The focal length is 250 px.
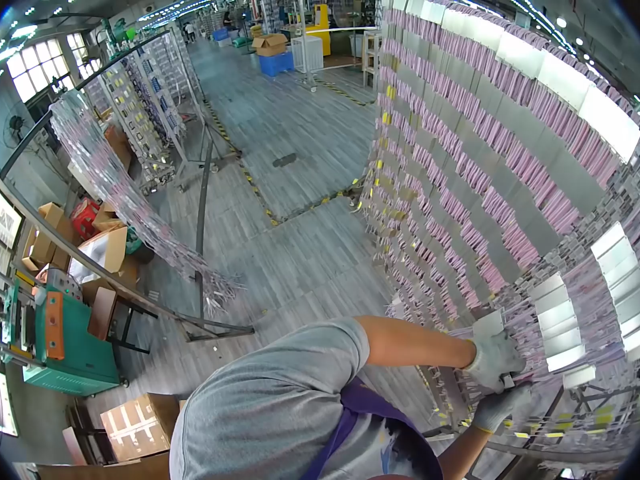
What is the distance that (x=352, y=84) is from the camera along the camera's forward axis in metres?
2.989

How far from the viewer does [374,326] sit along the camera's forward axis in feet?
1.191

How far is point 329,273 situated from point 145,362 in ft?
4.819

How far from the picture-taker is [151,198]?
2001mm

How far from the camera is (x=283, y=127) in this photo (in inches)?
97.67

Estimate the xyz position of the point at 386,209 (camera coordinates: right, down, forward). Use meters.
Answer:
(0.380, -0.177, 1.378)

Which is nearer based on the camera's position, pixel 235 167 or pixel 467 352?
pixel 467 352

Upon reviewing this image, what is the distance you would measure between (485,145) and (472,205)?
207 millimetres

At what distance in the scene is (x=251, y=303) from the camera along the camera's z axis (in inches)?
59.02

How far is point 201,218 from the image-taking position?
4.997 feet

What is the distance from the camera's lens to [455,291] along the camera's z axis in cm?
81.0

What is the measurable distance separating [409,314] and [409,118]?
40.70 inches

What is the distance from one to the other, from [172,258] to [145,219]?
1.055 ft

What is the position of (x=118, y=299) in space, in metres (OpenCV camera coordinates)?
(-1.197, 0.350, 1.072)

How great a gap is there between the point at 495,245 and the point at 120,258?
1.971 meters

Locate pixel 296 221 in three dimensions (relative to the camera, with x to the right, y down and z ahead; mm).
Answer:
(-185, -141, 1908)

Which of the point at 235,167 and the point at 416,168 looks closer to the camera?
the point at 416,168

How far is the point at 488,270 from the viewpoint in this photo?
2.049ft

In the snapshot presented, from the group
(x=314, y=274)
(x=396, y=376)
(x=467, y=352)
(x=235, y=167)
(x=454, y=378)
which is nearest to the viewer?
(x=467, y=352)

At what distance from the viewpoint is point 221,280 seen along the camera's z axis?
1473 millimetres

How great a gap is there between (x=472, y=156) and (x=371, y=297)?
1094 mm

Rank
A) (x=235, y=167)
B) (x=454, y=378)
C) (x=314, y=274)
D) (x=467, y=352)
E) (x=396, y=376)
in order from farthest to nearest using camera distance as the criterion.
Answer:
(x=235, y=167), (x=314, y=274), (x=396, y=376), (x=454, y=378), (x=467, y=352)

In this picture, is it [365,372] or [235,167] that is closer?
[365,372]
